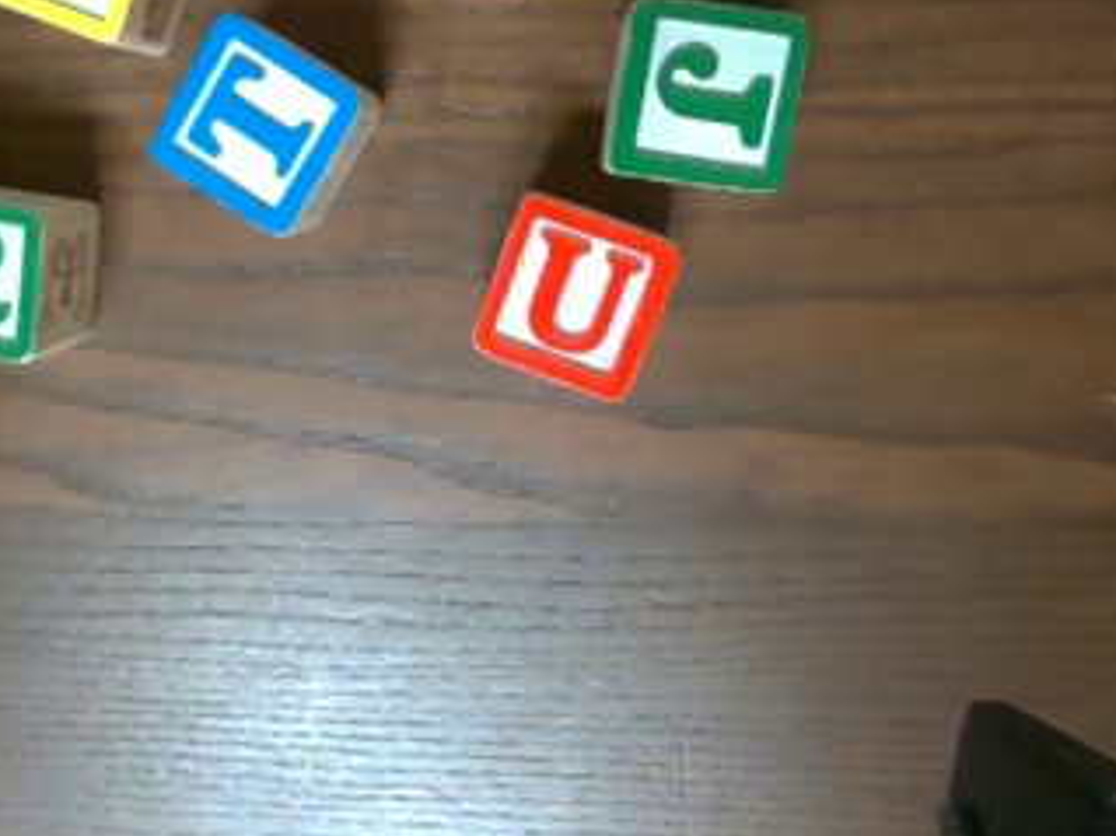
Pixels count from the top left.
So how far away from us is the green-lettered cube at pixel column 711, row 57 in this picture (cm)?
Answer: About 19.3cm.
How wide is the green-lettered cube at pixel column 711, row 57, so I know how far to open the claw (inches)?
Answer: About 1.2in.
